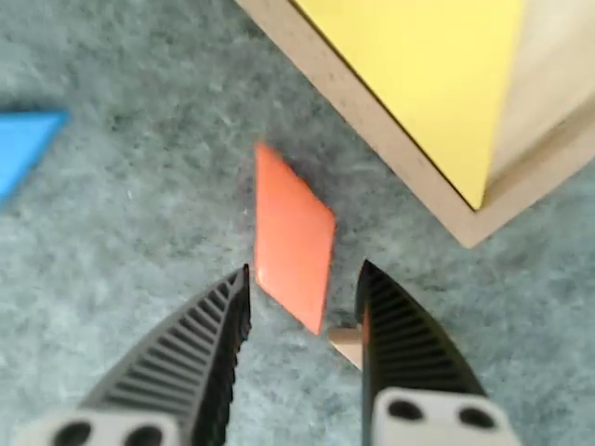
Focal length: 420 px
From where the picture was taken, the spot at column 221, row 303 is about 10.6cm away.
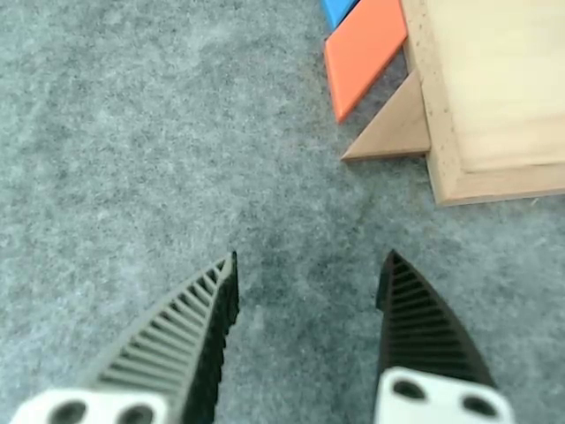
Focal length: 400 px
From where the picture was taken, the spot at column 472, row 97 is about 14.4cm away.
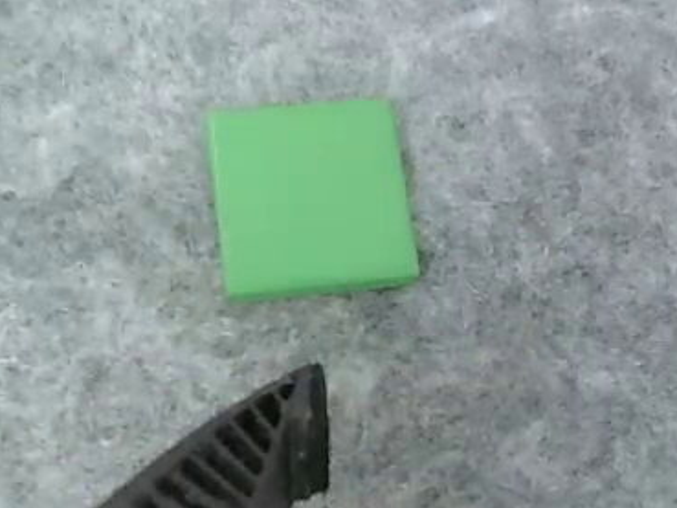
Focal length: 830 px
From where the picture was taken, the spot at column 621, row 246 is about 17.1cm away.
